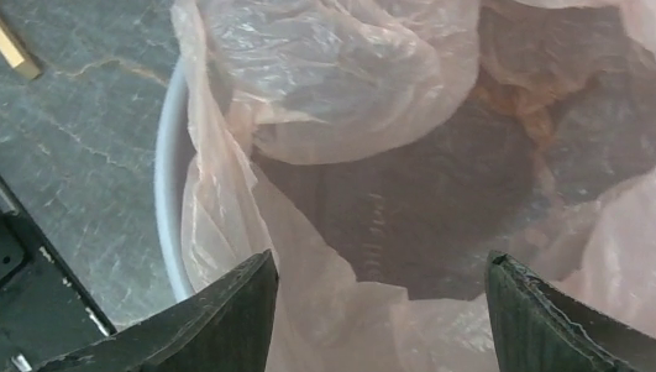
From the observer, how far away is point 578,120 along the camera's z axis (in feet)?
0.978

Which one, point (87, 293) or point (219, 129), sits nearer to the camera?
point (219, 129)

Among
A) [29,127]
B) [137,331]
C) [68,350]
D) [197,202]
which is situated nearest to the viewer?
[137,331]

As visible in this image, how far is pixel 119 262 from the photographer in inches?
18.23

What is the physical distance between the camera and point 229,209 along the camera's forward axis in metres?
0.156

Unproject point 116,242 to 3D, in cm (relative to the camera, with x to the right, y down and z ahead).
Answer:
(-17.6, 4.8, 46.8)

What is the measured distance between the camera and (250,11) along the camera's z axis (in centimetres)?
17.5

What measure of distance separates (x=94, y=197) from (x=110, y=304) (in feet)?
0.312

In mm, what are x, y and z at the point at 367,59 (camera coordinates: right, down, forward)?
(13, -42, 178)

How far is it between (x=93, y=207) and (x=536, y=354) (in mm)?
454

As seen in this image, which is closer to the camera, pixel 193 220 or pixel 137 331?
pixel 137 331

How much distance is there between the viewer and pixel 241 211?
0.158 metres

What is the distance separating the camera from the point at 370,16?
0.184 meters

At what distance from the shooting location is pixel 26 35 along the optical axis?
54.1cm

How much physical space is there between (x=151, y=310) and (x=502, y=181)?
0.298 meters

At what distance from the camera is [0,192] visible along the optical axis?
1.624ft

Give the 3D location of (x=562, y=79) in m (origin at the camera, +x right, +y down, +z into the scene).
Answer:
(0.130, -0.059, 0.286)

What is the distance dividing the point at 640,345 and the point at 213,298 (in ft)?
0.257

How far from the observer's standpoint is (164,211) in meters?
0.176

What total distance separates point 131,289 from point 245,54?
13.34 inches

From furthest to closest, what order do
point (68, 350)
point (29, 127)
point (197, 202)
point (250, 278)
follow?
point (29, 127)
point (68, 350)
point (197, 202)
point (250, 278)

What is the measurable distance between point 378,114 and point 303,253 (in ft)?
0.180

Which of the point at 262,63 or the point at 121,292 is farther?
the point at 121,292
